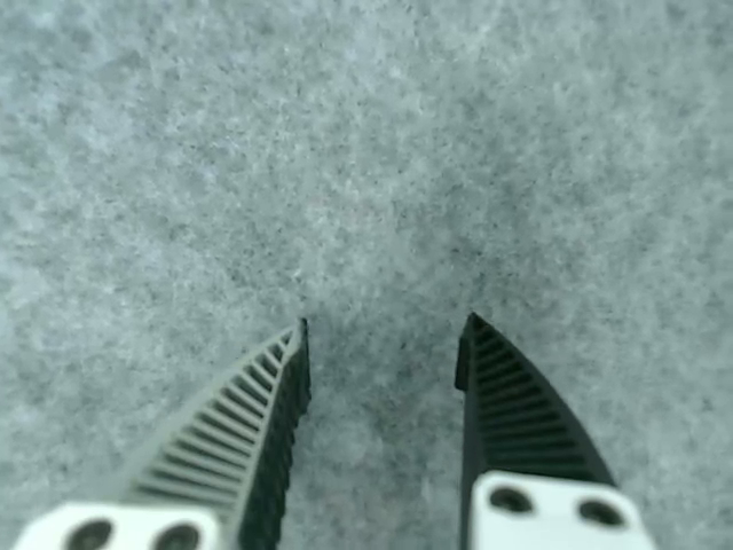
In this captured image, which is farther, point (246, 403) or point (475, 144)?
point (475, 144)

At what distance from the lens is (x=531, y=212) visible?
0.146m

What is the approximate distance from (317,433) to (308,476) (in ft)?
0.038

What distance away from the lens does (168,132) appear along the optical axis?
0.123 meters

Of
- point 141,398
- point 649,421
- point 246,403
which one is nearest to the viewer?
point 246,403

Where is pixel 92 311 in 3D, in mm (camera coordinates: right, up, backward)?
(-65, -8, -123)

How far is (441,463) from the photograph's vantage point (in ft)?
0.479

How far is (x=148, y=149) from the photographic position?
0.402 feet

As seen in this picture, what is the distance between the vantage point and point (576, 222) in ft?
0.490

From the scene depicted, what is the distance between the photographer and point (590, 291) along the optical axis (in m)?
0.152

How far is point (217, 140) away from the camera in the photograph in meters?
0.126

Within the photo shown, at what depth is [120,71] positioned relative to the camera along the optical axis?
0.120 meters

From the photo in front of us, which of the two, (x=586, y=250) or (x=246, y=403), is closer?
(x=246, y=403)

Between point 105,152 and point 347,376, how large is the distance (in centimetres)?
8.0

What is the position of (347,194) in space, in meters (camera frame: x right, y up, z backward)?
(-0.004, 0.022, -0.134)

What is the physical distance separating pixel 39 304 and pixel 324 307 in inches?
2.62

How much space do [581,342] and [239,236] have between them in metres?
0.102

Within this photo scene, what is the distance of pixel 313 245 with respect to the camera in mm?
133

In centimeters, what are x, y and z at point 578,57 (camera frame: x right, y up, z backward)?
(6.0, 6.1, -14.5)

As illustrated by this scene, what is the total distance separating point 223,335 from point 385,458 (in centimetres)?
5.5

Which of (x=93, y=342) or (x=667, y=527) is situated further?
(x=667, y=527)

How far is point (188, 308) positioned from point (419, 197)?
6.6cm

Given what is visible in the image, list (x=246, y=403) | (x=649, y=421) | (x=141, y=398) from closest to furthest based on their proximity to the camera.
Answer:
1. (x=246, y=403)
2. (x=141, y=398)
3. (x=649, y=421)
